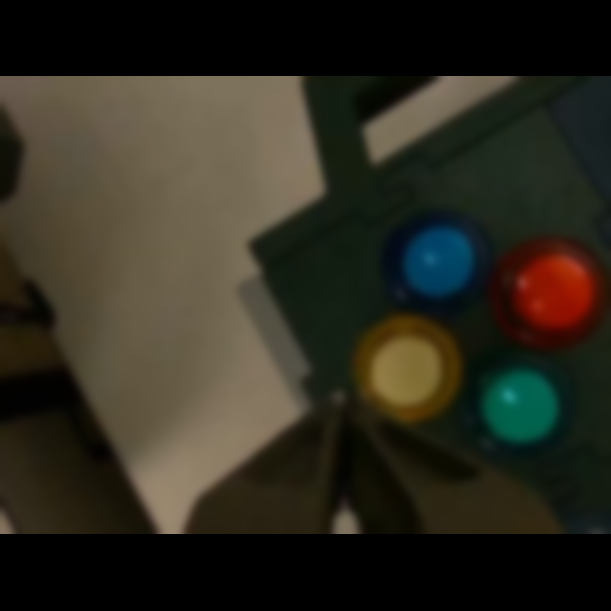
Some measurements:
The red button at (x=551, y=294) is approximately 31 mm in width.
